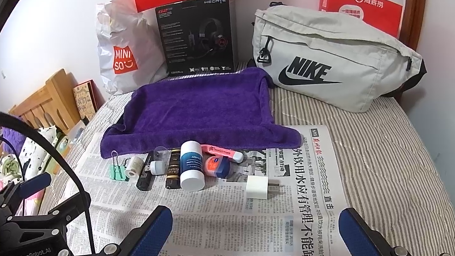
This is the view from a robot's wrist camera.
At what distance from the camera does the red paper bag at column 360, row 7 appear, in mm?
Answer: 347 millimetres.
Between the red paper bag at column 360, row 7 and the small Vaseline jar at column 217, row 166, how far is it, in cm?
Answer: 51.4 centimetres.
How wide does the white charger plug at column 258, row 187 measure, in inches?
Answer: 1.2 inches.
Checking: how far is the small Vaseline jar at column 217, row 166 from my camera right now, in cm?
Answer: 28.4 centimetres.
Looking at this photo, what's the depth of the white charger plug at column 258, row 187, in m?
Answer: 0.255 metres.
